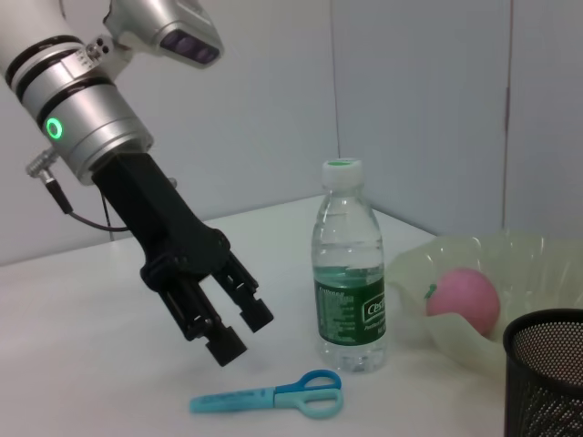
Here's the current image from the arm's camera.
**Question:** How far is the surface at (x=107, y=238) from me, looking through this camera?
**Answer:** approx. 85.3 centimeters

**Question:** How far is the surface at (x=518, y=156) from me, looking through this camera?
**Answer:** approx. 59.1 centimeters

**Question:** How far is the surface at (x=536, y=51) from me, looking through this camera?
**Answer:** approx. 54.0 centimeters

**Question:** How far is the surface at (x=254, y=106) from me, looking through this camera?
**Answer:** approx. 89.3 centimeters

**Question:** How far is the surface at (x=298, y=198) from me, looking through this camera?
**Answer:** approx. 97.6 centimeters

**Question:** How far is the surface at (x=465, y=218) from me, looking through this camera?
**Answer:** approx. 69.8 centimeters

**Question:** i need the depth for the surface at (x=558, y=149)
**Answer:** approx. 54.1 centimeters

